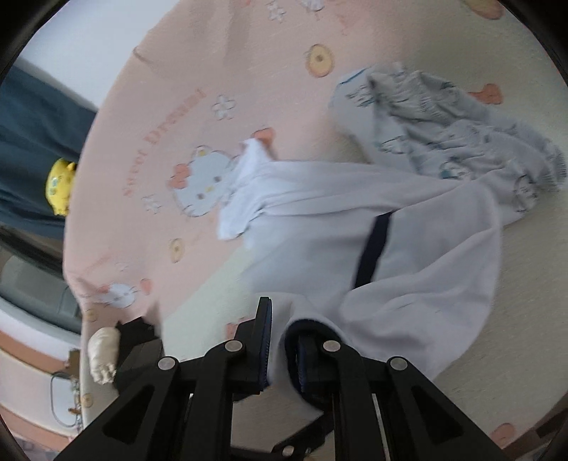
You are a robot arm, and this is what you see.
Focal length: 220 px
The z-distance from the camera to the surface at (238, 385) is 64 mm.
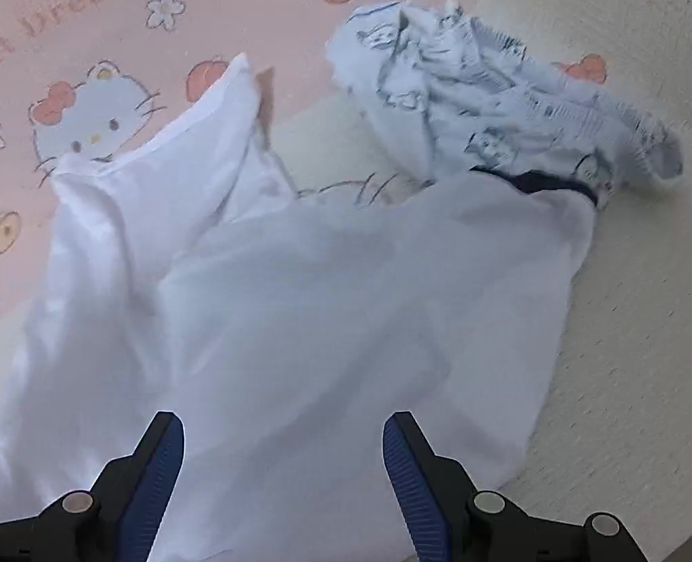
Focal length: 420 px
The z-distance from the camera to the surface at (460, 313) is 188 mm.
